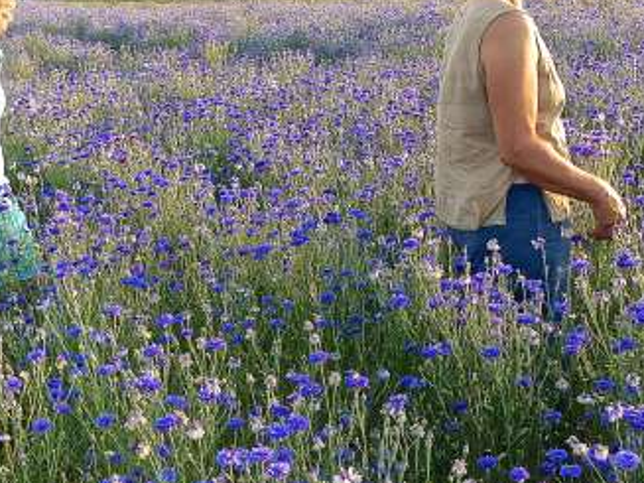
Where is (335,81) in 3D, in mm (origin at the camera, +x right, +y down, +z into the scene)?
(100, -1200, 7058)

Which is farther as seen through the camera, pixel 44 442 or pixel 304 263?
pixel 304 263

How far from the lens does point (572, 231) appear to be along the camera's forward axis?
352 cm

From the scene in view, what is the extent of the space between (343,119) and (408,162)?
151cm

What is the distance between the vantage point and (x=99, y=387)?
263cm

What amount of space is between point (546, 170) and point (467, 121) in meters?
0.32

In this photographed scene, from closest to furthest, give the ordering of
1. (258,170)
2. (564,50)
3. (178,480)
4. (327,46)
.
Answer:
(178,480) < (258,170) < (564,50) < (327,46)

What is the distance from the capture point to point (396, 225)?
13.4ft

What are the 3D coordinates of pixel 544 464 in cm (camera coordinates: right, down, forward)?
(54, 54, 238)

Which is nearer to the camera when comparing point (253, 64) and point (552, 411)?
point (552, 411)

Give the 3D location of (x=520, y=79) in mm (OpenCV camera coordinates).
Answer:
(600, -492, 2886)

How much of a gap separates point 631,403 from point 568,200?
98 centimetres

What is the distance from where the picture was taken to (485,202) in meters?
3.21

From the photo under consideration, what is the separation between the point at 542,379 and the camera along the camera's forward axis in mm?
2827

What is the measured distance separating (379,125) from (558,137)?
91.5 inches

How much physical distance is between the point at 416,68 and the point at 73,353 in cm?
512

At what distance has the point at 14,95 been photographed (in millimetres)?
7788

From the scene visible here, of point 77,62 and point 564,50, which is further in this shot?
point 77,62

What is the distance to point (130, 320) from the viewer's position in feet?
10.8

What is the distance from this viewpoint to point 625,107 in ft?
17.5

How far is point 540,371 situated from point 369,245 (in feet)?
3.14

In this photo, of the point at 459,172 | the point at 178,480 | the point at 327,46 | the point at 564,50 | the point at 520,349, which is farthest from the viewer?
the point at 327,46

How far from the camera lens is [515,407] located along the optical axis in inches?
107
